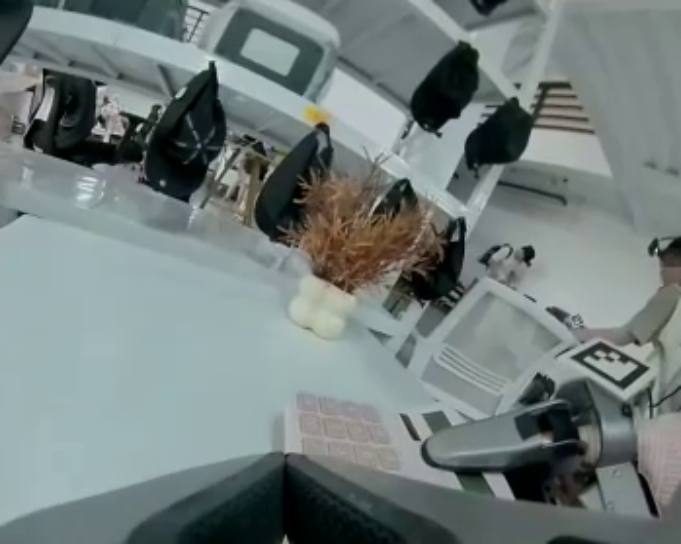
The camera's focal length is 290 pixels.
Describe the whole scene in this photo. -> A gripper reaches over a pale tabletop that holds a white, rounded vase of brownish-orange dried foliage and a pale object with a grid of pinkish squares. Another gripper-like device with a black-and-white marker is at the right, near a person. Behind the table are white shelving or framing with black caps or bags hanging from it, a white chair and more people in the background.
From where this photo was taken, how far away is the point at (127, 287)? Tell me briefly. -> Roughly 11.5 in from the viewpoint.
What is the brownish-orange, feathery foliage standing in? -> A white, rounded vase
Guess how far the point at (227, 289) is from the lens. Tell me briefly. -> About 17.2 in from the camera.
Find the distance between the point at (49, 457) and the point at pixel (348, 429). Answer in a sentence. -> They're about 7.7 in apart.
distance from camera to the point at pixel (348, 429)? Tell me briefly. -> Somewhere near 7.8 in.
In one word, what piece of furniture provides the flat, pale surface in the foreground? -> Table
